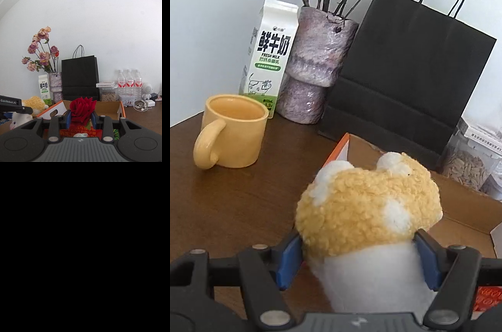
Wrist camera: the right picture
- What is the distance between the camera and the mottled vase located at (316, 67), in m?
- 0.539 metres
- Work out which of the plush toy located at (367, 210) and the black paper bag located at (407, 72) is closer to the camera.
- the plush toy
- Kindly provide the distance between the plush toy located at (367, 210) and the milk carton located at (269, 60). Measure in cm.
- 45.9 centimetres
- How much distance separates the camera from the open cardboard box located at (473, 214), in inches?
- 17.8 inches
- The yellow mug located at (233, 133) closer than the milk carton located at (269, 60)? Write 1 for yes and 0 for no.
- 1
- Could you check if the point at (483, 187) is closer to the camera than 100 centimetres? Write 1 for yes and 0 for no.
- 1
